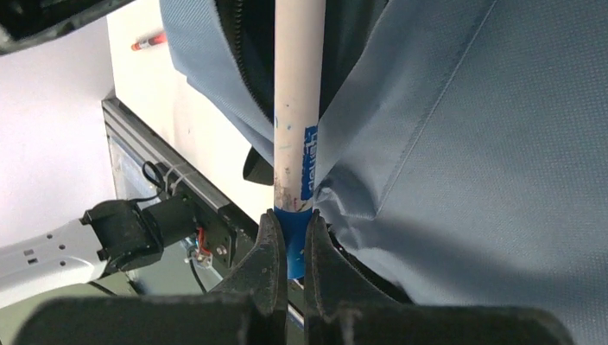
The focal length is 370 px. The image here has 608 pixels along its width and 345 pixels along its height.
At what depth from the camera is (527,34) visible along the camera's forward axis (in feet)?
0.419

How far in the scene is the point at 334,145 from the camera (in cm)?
17.0

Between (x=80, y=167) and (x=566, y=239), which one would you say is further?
(x=80, y=167)

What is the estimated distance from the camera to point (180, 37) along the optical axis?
22.5 centimetres

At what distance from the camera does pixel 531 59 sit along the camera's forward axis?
129mm

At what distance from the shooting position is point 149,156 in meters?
0.603

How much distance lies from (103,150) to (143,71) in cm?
29.9

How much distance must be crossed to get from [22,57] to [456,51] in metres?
0.668

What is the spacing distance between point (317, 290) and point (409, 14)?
0.362ft

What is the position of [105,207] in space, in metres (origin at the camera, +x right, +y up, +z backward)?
(-0.242, -0.043, -0.450)

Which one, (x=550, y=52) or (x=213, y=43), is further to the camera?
(x=213, y=43)

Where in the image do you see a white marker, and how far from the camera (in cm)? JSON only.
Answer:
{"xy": [300, 83], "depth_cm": 11.7}

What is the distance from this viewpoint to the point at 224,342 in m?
0.031

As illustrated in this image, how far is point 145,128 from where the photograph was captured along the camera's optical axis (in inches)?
24.57

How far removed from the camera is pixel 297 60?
0.373 ft

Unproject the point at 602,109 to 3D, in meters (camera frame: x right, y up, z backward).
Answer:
(0.096, 0.020, -0.119)

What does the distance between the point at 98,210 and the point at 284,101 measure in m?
0.408

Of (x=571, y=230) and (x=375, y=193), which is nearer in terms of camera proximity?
(x=571, y=230)
